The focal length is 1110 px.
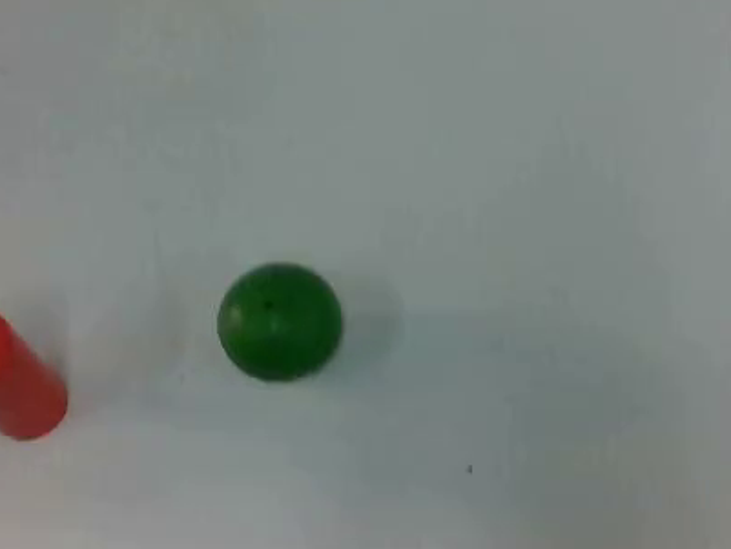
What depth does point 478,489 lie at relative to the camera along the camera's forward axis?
0.38 m

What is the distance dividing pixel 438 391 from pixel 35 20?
242 millimetres

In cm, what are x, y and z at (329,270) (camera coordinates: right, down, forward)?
(-1.4, -0.1, 42.4)

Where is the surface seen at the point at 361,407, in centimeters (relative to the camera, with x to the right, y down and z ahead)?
(-0.1, 4.8, 39.9)

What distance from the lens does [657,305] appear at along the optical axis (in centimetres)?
40.6

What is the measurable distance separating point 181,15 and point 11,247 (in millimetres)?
124

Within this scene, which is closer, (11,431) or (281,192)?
(11,431)

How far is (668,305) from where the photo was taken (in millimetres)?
406

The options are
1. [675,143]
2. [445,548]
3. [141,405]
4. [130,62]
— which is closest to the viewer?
[445,548]

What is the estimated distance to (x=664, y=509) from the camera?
1.224ft

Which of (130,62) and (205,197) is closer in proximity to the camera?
(205,197)

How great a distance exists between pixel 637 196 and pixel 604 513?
0.13m

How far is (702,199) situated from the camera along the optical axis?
424 millimetres

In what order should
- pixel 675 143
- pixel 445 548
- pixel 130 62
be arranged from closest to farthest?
1. pixel 445 548
2. pixel 675 143
3. pixel 130 62

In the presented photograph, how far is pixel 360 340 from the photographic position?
411 millimetres

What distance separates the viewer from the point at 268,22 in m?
0.48

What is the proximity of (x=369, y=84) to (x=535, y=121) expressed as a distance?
7.0cm

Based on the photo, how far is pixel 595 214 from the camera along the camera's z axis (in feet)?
1.40

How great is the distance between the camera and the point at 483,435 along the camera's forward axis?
0.39 m

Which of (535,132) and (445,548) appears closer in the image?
(445,548)

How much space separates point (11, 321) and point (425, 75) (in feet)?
0.62

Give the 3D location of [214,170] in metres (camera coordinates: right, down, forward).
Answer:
(-0.060, -0.041, 0.449)

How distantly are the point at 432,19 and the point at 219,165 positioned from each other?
11.0 centimetres
